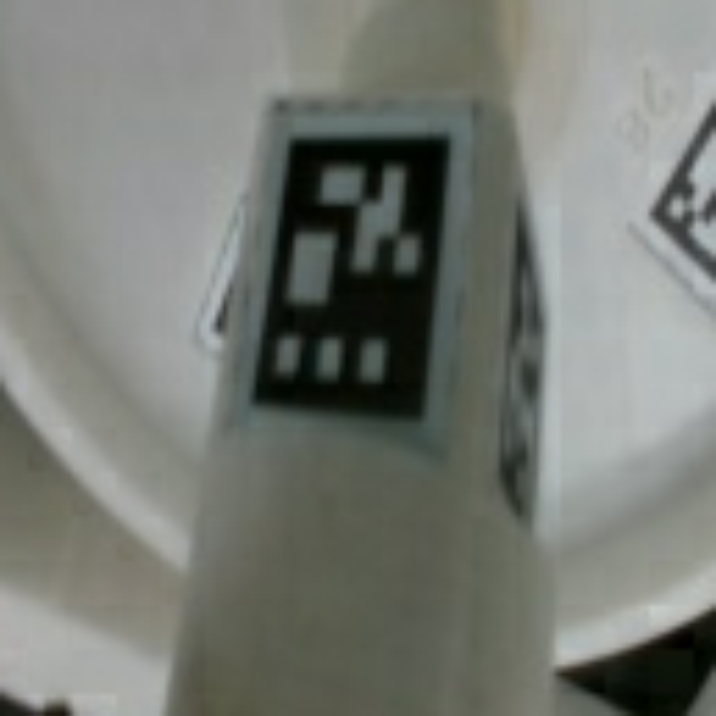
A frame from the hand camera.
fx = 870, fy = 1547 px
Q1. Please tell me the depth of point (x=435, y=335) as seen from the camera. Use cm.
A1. From where the picture was taken, point (x=435, y=335) is about 9.2 cm away.

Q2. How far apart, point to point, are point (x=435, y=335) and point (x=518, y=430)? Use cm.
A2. distance from point (x=435, y=335) to point (x=518, y=430) is roughly 1.4 cm

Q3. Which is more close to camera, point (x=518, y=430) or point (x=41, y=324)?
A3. When point (x=518, y=430) and point (x=41, y=324) are compared by distance to the camera, the closer is point (x=518, y=430).

